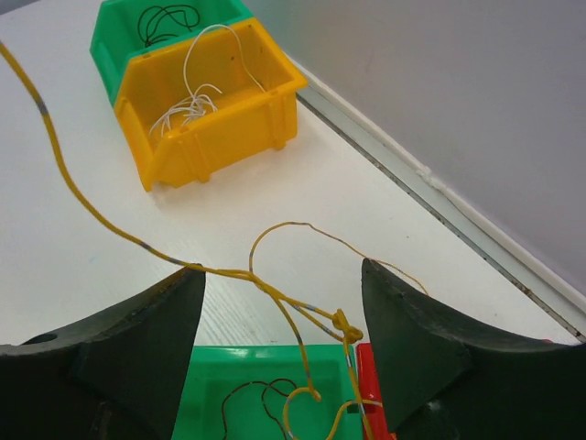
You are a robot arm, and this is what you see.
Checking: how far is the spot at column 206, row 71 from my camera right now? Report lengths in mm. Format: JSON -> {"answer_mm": 401}
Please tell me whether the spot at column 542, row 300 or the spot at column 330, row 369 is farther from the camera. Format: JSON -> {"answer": "spot at column 542, row 300"}
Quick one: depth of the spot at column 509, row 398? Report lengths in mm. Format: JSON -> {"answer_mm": 52}
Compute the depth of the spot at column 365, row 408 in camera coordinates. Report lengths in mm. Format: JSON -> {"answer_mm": 205}
